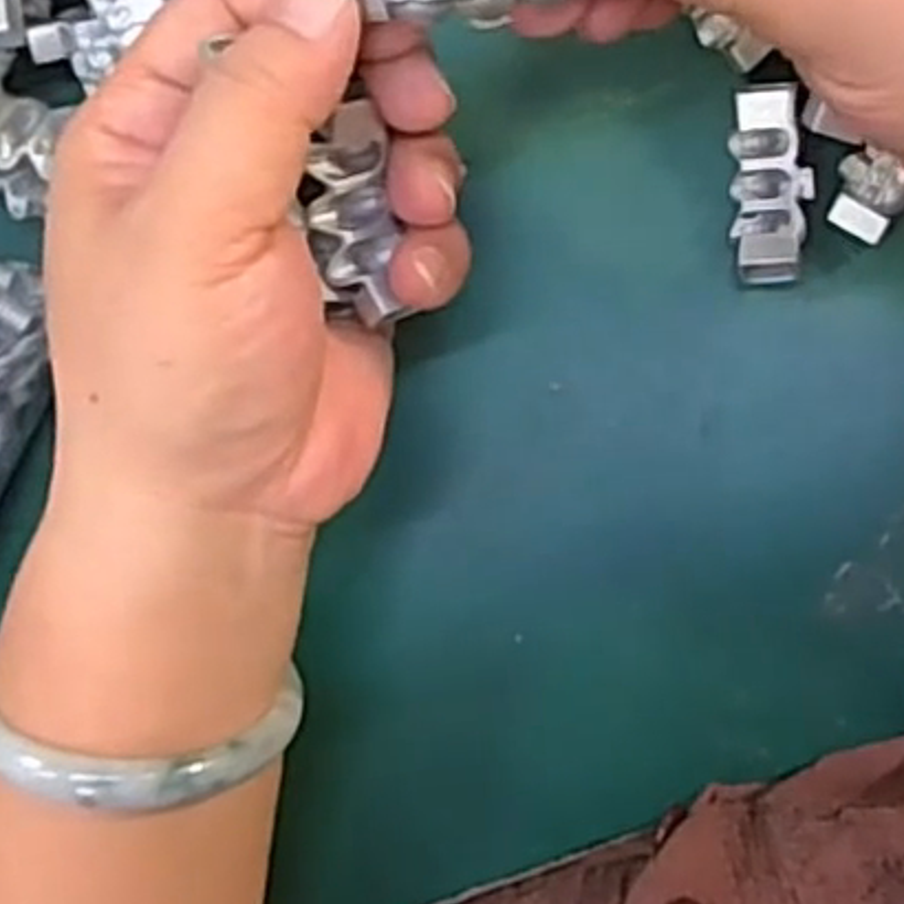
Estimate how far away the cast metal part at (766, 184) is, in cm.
31.3
